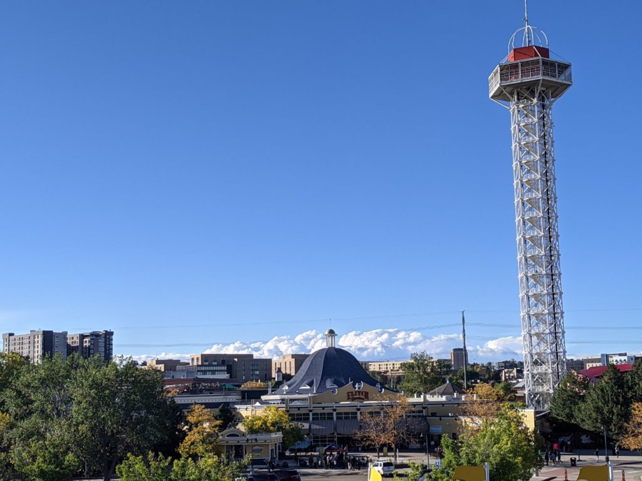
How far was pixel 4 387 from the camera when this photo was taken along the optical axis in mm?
70750

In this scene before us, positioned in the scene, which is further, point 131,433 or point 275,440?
point 275,440

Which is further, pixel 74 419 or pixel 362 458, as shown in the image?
pixel 362 458

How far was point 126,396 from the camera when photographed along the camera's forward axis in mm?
56375

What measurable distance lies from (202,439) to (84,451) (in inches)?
459

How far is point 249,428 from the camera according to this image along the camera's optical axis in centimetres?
7144

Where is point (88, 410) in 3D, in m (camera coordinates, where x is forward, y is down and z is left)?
(54.12, 12.46, 17.05)

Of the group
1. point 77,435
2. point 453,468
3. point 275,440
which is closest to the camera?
point 453,468

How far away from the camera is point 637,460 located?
215 ft

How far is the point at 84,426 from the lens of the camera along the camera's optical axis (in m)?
53.5

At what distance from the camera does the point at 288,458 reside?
77125 mm

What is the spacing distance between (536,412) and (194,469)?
189ft

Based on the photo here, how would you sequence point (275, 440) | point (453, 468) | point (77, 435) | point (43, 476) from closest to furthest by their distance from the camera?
point (453, 468)
point (43, 476)
point (77, 435)
point (275, 440)

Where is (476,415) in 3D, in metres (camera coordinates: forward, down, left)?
(77.06, 18.26, -16.17)

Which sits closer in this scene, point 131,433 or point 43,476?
point 43,476

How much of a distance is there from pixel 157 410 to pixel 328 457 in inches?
746

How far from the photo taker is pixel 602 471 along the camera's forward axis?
26.3 metres

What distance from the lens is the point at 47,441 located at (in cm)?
4872

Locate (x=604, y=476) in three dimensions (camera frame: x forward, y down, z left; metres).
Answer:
(26.38, 8.42, -10.10)

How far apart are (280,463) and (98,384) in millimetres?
22526

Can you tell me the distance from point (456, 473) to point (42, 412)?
41027 millimetres

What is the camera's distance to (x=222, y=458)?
1366 inches

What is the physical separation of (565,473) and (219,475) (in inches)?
1190
